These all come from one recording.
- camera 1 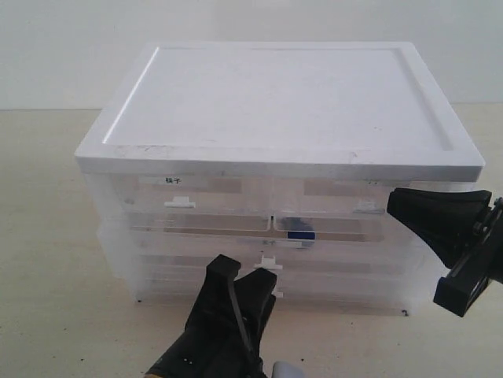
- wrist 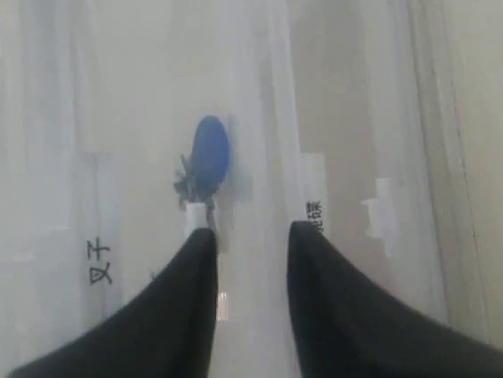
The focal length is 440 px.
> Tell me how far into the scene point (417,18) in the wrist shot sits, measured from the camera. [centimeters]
18.9 cm
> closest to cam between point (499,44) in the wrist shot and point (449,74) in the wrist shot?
point (499,44) in the wrist shot
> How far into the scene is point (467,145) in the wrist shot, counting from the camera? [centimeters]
16.8 cm
